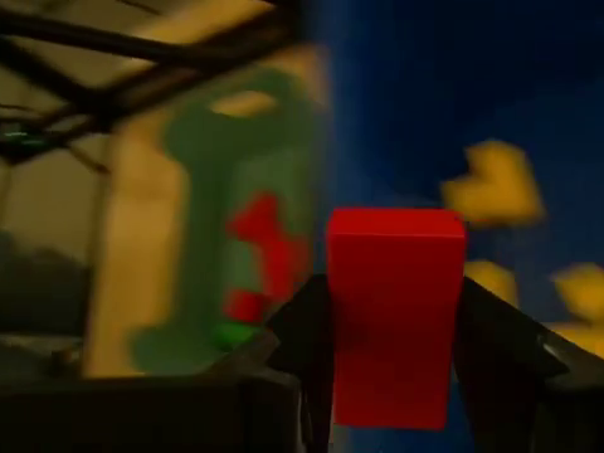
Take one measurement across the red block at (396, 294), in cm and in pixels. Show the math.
Physical size ≈ 5.7 cm
Endpoints: (396, 209), (396, 427)
Apparent size = 427 − 209 = 218 px
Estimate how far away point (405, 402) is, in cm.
10.3
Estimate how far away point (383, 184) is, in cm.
24.8
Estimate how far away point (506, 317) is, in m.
0.08
